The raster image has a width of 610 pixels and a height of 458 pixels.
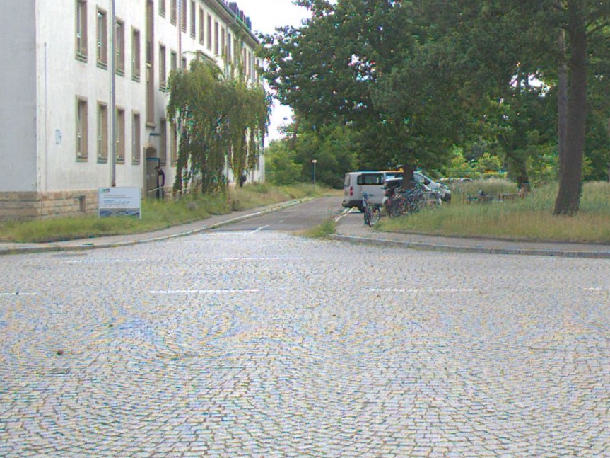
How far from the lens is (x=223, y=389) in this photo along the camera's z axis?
8581 millimetres

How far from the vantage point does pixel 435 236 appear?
28905mm

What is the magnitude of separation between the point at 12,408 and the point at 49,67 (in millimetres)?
31669

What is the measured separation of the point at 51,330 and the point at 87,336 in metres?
0.79

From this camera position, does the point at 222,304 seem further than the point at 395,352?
Yes

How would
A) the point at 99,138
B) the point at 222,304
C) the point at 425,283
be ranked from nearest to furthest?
the point at 222,304, the point at 425,283, the point at 99,138

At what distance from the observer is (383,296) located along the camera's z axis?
1508 centimetres

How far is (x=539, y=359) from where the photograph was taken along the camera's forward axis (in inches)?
381

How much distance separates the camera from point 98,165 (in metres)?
44.8

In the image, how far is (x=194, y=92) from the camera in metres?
55.2

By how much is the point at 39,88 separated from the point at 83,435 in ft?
103

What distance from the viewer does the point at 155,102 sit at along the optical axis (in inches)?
2181

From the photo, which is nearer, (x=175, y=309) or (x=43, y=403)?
(x=43, y=403)

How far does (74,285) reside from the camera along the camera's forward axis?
17.3 meters

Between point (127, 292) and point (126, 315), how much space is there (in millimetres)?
2648

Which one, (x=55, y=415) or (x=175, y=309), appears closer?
(x=55, y=415)

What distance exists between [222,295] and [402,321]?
382 cm

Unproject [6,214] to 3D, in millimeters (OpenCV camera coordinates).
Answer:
(-9298, -463, 37490)

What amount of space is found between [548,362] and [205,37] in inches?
2458

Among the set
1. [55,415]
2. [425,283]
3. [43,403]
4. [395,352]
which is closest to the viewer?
[55,415]

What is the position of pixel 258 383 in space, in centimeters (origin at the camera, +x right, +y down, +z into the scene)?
(-34, 109, 866)

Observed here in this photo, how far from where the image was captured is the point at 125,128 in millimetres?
49177

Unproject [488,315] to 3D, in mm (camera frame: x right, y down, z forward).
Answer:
(2064, 935, 12785)
